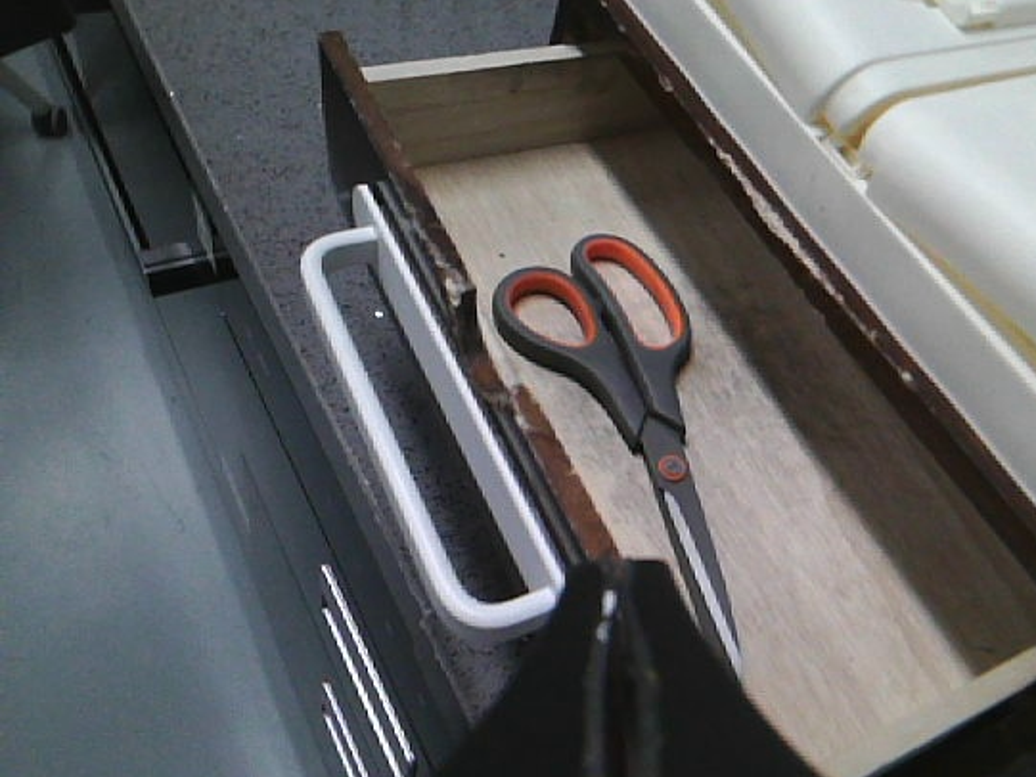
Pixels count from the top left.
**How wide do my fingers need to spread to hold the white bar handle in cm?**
It's about 3.5cm across.

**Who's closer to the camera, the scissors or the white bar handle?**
The nearer one is the white bar handle.

